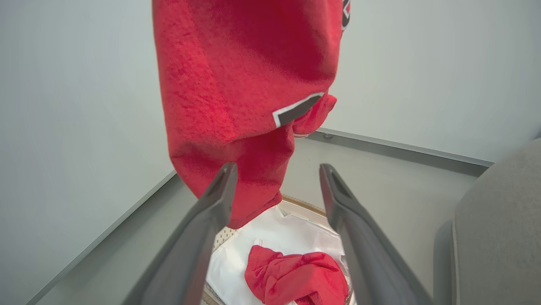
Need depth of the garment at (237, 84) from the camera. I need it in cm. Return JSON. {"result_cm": 10.9}
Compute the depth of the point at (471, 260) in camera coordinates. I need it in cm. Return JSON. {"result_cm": 30.5}
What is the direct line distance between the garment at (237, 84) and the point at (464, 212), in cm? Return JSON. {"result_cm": 47.6}
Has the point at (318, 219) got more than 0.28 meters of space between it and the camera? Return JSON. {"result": true}
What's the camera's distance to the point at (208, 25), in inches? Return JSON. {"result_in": 3.8}
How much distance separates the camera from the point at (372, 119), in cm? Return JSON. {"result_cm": 63.3}
